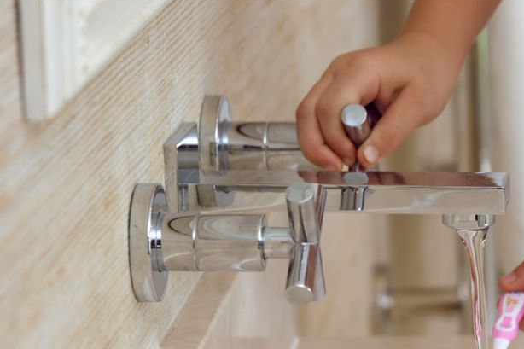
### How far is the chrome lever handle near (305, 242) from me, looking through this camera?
88.7 cm

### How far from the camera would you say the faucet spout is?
91.3 cm

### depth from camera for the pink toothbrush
98.5 cm

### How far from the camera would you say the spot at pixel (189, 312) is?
96.8 cm

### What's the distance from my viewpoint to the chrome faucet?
92.2 cm

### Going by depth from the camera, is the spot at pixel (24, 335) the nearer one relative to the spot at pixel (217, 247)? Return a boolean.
True

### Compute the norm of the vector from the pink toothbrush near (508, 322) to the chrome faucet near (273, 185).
15.7 cm

